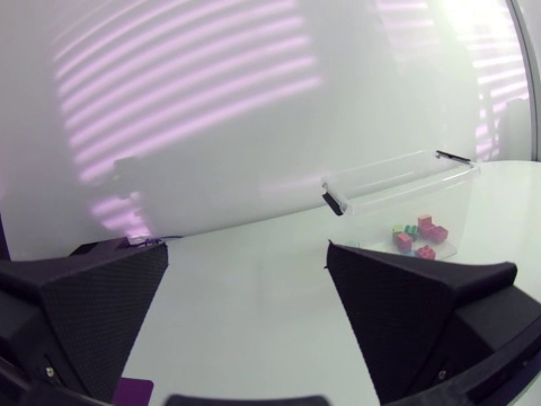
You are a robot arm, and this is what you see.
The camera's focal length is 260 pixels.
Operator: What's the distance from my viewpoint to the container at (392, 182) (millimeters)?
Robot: Around 514mm.
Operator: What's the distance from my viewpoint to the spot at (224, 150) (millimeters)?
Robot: Around 760mm.
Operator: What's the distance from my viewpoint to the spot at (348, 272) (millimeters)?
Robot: Around 90mm.
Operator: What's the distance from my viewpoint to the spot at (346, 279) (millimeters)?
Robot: Around 92mm.
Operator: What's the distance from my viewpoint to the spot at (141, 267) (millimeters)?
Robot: Around 80mm.
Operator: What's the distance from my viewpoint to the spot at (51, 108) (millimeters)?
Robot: Around 654mm.
